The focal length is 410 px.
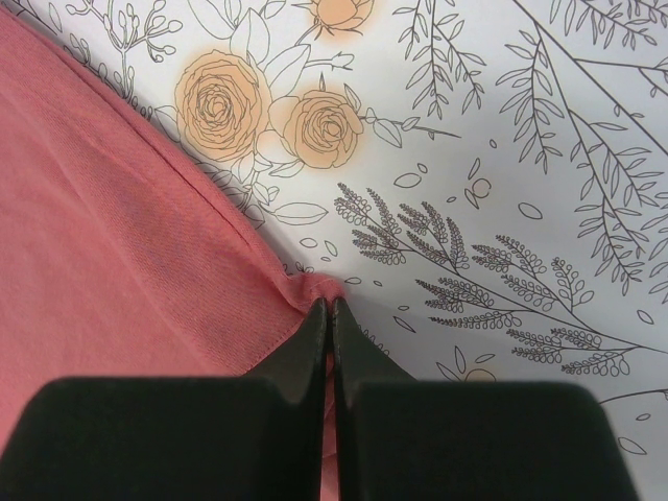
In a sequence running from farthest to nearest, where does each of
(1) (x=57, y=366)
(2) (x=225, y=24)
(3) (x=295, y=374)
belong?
1. (1) (x=57, y=366)
2. (2) (x=225, y=24)
3. (3) (x=295, y=374)

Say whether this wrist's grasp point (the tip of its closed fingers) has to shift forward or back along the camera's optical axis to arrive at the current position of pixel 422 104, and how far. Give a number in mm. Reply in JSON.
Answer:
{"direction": "back", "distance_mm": 19}

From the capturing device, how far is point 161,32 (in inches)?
5.93

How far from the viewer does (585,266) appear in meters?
0.126

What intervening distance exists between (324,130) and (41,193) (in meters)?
0.132

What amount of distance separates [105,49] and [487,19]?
5.54 inches

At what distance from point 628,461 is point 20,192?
10.34 inches

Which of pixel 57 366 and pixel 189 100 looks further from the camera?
pixel 57 366

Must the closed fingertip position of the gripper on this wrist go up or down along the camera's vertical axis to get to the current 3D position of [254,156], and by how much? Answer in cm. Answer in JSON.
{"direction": "up", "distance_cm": 5.5}

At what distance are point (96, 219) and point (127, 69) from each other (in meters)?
0.060

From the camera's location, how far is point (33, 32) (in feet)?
0.519

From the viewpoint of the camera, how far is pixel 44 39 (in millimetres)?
158

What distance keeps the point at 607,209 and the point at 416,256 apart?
0.192ft

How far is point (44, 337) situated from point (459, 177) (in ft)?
0.668

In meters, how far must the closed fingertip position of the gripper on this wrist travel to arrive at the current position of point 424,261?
0.037

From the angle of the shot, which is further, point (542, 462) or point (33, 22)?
point (33, 22)

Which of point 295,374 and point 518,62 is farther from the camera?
point 518,62

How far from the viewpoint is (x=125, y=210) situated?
157mm

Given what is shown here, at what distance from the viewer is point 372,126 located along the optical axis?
0.136m

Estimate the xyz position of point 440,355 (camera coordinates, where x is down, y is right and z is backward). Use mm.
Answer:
(36, 38, -146)

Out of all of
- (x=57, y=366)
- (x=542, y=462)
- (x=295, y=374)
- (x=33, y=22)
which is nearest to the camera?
(x=542, y=462)

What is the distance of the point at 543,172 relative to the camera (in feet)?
0.408

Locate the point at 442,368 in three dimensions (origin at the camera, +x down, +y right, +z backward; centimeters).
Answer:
(4.1, 3.9, -14.7)

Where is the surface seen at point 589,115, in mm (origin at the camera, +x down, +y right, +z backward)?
(-41, 74, -118)

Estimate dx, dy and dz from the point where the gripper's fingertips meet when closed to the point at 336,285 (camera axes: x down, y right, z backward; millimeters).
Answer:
(-8, 2, 0)

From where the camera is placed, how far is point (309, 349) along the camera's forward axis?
0.315 feet

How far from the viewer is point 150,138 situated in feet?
0.506
